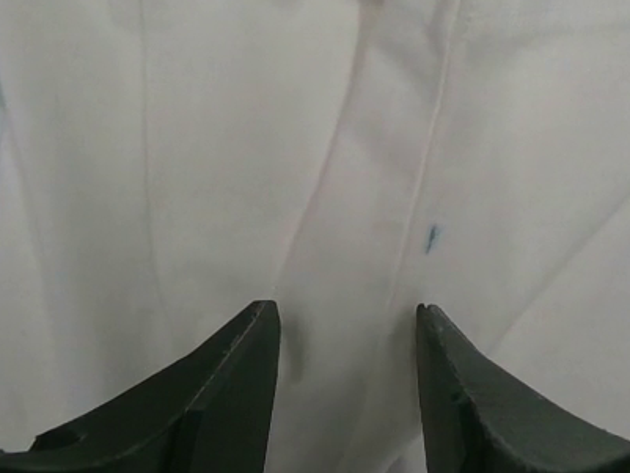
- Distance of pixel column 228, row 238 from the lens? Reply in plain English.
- That's 6.5 inches.
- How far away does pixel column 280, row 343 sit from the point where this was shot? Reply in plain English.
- The camera is 6.3 inches from pixel column 280, row 343.
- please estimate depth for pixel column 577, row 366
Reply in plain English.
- Around 6.5 inches.
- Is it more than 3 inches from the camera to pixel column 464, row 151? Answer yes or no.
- yes
